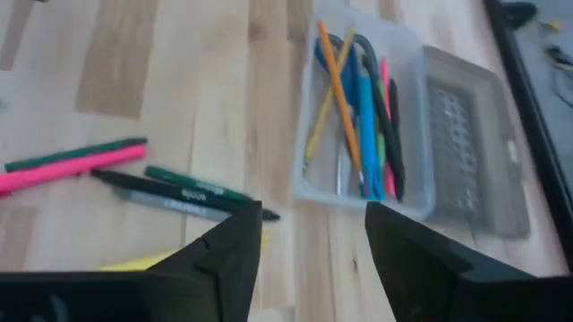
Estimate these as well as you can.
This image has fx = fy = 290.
Is the claim 'the pink highlighter seen at (16,180) is nearer the camera than the orange pencil seen at (327,48)' true? Yes.
To reach the green pen seen at (156,173) starting at the orange pencil seen at (327,48), which would be the wrong way to move in the image, right or left? Right.
If you sort the pink highlighter seen at (16,180) and the orange pencil seen at (327,48) by negative x ascending, which is at index 0, the pink highlighter seen at (16,180) or the orange pencil seen at (327,48)? The orange pencil.
With view-space z negative in front of the camera, would the pink highlighter seen at (16,180) or the orange pencil seen at (327,48) have a z of smaller magnitude? Answer the pink highlighter seen at (16,180) or the orange pencil seen at (327,48). The pink highlighter.
If a waterline drawn on the image rose steadily from its bottom edge, which of the orange pencil seen at (327,48) or the green pen seen at (156,173) would it reach last? The orange pencil.
Treating the picture as a map oriented with north at the top, which is further south: the pink highlighter seen at (16,180) or the orange pencil seen at (327,48)? The pink highlighter.
